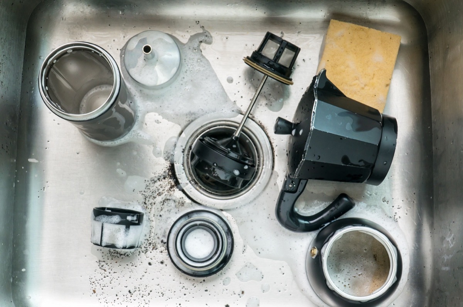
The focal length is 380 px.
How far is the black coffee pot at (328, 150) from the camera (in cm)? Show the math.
Endpoints: (321, 70), (320, 227)
True span ≈ 21.5 cm
Span in the image = sqrt((321 - 320)^2 + (227 - 70)^2) = 157 px
Distance from the camera = focal length * true span / span in the image = 380 * 21.5 / 157 = 52.0 cm
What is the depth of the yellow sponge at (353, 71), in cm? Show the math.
Endpoints: (367, 27), (349, 98)
True span ≈ 12.0 cm
Span in the image = sqrt((367 - 349)^2 + (98 - 27)^2) = 73 px
Distance from the camera = focal length * true span / span in the image = 380 * 12.0 / 73 = 62.5 cm
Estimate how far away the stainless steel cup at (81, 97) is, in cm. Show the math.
Endpoints: (89, 42), (90, 138)
True span ≈ 14.2 cm
Span in the image = sqrt((90 - 89)^2 + (138 - 42)^2) = 96 px
Distance from the camera = focal length * true span / span in the image = 380 * 14.2 / 96 = 56.2 cm
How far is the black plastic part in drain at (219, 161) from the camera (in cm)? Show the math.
Endpoints: (194, 145), (252, 177)
True span ≈ 9.6 cm
Span in the image = sqrt((252 - 194)^2 + (177 - 145)^2) = 66 px
Distance from the camera = focal length * true span / span in the image = 380 * 9.6 / 66 = 55.3 cm
